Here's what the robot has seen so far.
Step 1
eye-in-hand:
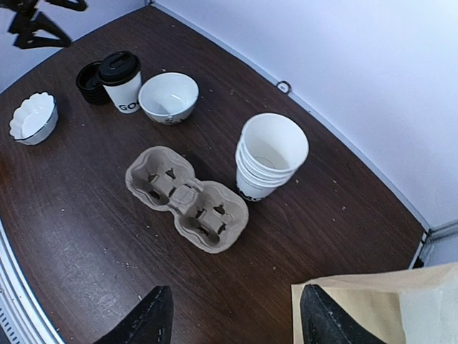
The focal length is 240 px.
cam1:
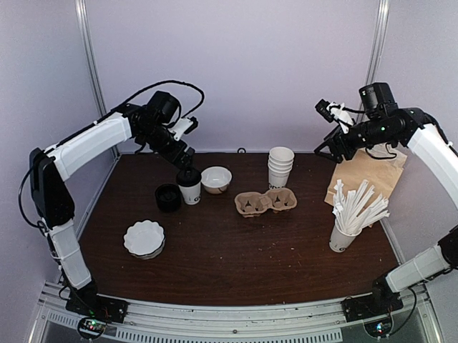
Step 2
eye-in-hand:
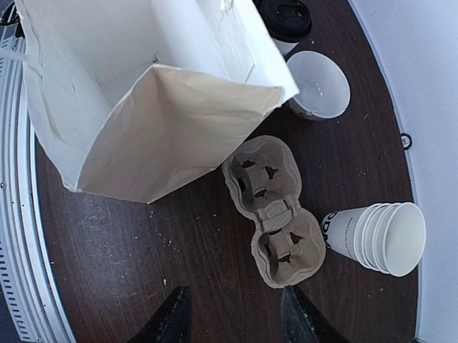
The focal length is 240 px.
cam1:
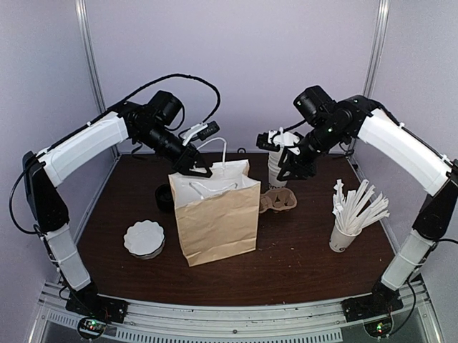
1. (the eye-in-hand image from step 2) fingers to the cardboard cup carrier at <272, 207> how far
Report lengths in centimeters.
23.5 cm.
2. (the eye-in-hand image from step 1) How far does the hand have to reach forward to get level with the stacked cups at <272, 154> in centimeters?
27.1 cm.
